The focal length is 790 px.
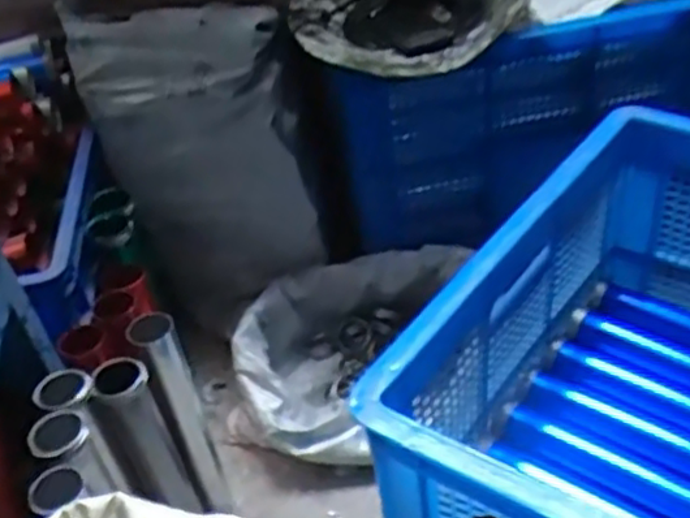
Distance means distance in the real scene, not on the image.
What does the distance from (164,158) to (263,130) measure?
0.151 m

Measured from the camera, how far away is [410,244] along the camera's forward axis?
121.1 centimetres

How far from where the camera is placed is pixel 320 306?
1253 millimetres

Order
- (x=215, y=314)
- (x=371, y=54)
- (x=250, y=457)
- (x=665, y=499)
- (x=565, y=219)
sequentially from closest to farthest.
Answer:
1. (x=665, y=499)
2. (x=565, y=219)
3. (x=371, y=54)
4. (x=250, y=457)
5. (x=215, y=314)

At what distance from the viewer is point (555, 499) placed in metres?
0.797

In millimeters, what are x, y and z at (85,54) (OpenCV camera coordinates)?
(-358, -283, 1108)

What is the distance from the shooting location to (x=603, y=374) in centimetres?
89.5

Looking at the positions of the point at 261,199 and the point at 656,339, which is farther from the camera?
the point at 261,199

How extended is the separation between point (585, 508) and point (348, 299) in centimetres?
55.2

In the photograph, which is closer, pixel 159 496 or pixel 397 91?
pixel 159 496

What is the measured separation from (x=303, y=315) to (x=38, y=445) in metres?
0.529

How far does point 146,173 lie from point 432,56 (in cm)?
47.1

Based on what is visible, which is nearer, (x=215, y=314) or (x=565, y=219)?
(x=565, y=219)

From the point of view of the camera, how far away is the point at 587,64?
1.040m

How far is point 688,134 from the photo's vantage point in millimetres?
821

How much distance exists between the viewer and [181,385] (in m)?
0.987

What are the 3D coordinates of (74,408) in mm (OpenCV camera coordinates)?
(-286, 158, 845)

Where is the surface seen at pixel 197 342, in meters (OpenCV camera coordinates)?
(-0.244, 0.139, 1.313)

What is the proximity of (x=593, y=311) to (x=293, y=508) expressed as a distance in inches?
19.37

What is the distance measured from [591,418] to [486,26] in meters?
0.481

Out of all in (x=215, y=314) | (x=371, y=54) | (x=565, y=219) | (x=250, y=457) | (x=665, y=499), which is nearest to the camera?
(x=665, y=499)

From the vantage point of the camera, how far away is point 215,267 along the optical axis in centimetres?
127.0

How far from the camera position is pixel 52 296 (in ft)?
3.056
